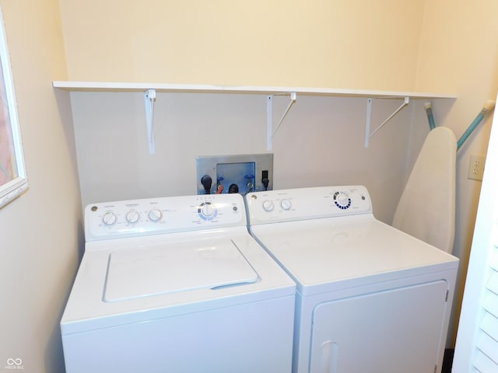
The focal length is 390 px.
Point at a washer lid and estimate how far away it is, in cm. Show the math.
Pixel: (175, 270)
Edges: (106, 277), (248, 263)
Size in the image = √((248 − 106)² + (277 − 263)²) = 143 px
Actual size ≈ 49.1 cm
Depth = focal length × actual size ÷ size in the image = 390 × 49.1 ÷ 143 = 133.9 cm
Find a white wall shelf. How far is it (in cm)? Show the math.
Pixel: (240, 90)
Edges: (53, 84), (454, 96)
Size in the image = √((454 − 53)² + (96 − 84)²) = 401 px
Actual size ≈ 157.7 cm
Depth = focal length × actual size ÷ size in the image = 390 × 157.7 ÷ 401 = 153.4 cm
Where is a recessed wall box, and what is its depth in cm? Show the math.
Pixel: (235, 173)
Edges: (197, 176), (272, 171)
Size in the image = √((272 − 197)² + (176 − 171)²) = 75 px
Actual size ≈ 38.2 cm
Depth = focal length × actual size ÷ size in the image = 390 × 38.2 ÷ 75 = 198.6 cm
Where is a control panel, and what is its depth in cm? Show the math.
Pixel: (163, 215)
Edges: (85, 223), (243, 209)
Size in the image = √((243 − 85)² + (223 − 209)²) = 159 px
Actual size ≈ 65.9 cm
Depth = focal length × actual size ÷ size in the image = 390 × 65.9 ÷ 159 = 161.6 cm
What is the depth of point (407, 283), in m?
1.40
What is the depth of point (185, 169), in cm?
189.0
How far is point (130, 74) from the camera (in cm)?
171.2
